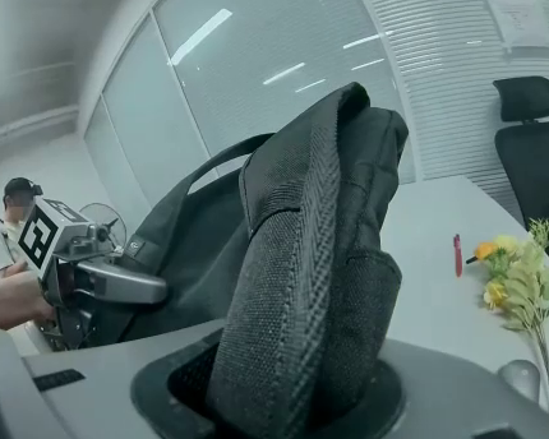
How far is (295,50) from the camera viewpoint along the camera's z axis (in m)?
0.702

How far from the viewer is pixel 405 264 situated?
0.395 meters

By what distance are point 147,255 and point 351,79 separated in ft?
3.032

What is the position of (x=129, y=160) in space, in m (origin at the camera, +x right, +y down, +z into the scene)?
(-1.438, -0.599, 1.607)

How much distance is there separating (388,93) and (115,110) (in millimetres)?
2183

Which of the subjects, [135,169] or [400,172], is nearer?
[400,172]

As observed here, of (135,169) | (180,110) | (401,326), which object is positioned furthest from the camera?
(135,169)

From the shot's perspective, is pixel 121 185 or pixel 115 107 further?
pixel 121 185

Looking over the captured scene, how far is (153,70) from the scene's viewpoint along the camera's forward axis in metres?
1.028

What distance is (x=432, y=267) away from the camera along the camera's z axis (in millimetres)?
348

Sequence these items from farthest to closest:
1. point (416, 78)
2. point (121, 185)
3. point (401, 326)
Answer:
point (121, 185)
point (416, 78)
point (401, 326)

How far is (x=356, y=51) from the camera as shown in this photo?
61.4cm

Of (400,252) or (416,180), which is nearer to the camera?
(400,252)

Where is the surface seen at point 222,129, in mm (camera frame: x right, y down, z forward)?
(-299, -526, 1047)

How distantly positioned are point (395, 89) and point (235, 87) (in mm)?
760

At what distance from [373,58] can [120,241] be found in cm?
296.7

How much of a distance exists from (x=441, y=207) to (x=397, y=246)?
25.0 cm

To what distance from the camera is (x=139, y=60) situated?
3.369ft

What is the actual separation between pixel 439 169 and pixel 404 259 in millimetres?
586

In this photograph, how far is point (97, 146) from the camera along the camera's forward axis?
5.986 ft

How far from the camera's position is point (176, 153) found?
1290mm

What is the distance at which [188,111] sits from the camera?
108.0 centimetres

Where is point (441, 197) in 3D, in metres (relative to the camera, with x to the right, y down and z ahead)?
(0.598, -0.082, 0.570)
